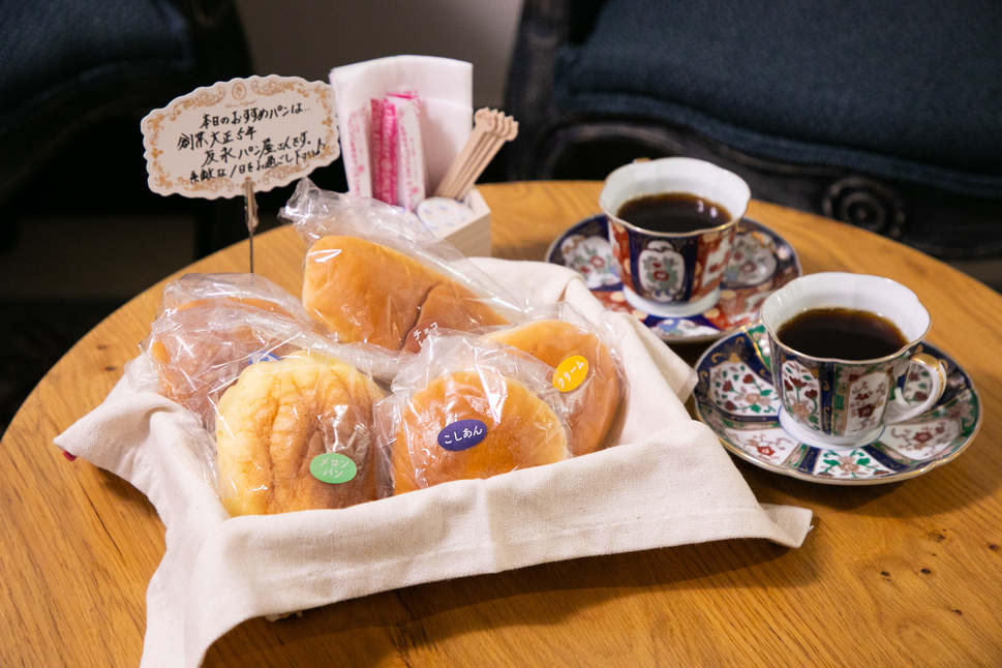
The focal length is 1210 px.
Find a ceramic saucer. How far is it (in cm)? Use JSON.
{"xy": [783, 453], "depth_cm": 63.3}
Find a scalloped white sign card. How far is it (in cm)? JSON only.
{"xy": [241, 137], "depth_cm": 66.3}
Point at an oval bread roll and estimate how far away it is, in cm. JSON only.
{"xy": [384, 295], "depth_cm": 63.4}
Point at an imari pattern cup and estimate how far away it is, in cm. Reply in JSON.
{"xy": [849, 384], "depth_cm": 60.9}
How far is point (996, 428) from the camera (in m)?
0.649
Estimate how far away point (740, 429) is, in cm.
65.1
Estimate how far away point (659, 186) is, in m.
0.775
